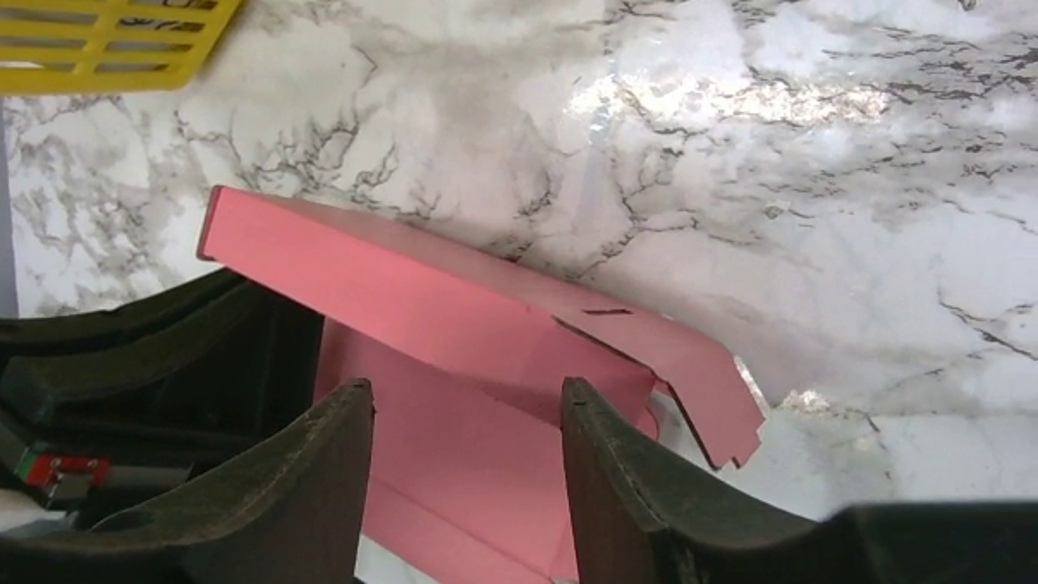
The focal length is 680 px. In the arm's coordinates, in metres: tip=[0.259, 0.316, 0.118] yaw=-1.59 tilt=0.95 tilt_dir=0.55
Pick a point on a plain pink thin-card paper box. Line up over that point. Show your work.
Plain pink thin-card paper box: pixel (466, 340)
Spot straight below the gripper: (500, 383)
Offset right in the image ≈ -0.010 m
Offset up in the image ≈ 0.009 m
Image right, in the arm's axes = (cos(yaw), sin(yaw)) = (cos(-1.59), sin(-1.59)) = (-0.019, -1.000)
Image up, in the arm's axes = (-sin(yaw), cos(yaw)) = (1.000, -0.019)
Move = offset right · image right + offset up · image up = -0.010 · (-0.019, -1.000) + 0.009 · (1.000, -0.019) = (0.009, 0.010) m
Target = tip + move = (0.259, 0.316) + (0.009, 0.010) = (0.268, 0.326) m
Distance to move = √(0.009² + 0.010²) = 0.013 m
Already lined up (within 0.02 m)? 0.013 < 0.02, so yes
